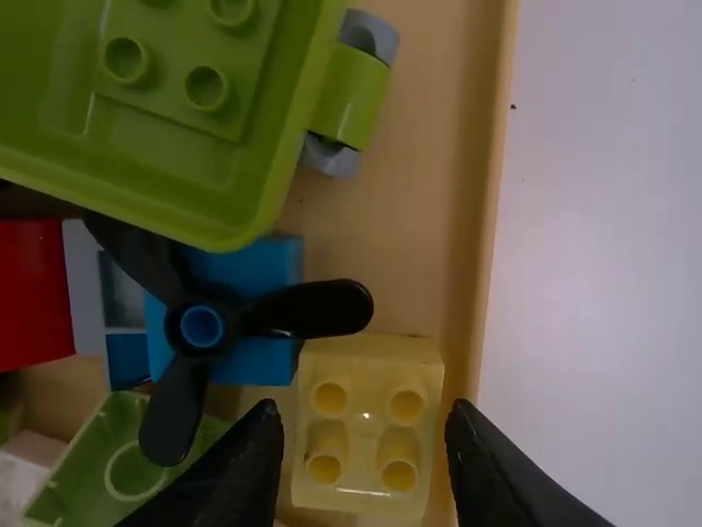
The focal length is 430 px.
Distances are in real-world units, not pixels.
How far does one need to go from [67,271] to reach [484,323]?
98mm

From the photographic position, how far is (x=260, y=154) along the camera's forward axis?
0.08 metres

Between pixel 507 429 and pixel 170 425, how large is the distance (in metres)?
0.09

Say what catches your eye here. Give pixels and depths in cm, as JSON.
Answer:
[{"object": "pale yellow block", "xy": [366, 440], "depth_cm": 9.4}]

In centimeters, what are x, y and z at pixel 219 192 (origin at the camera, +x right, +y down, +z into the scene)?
(-2.6, -1.4, 7.9)

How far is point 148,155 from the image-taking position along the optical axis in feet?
0.26

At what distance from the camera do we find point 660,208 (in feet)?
0.34

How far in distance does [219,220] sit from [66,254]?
1.90 inches

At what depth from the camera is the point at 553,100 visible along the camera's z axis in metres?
0.10

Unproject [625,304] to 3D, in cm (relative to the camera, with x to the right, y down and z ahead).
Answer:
(6.8, 1.0, 10.9)

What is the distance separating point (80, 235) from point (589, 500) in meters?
0.15

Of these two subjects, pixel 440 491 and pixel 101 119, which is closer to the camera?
pixel 101 119

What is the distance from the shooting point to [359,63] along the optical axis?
0.08 meters

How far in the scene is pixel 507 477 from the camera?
0.200ft

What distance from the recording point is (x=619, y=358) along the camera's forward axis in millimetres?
112

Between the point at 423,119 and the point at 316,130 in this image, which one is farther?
the point at 423,119

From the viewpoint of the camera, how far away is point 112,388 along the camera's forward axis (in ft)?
0.33

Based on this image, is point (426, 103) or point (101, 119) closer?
point (101, 119)
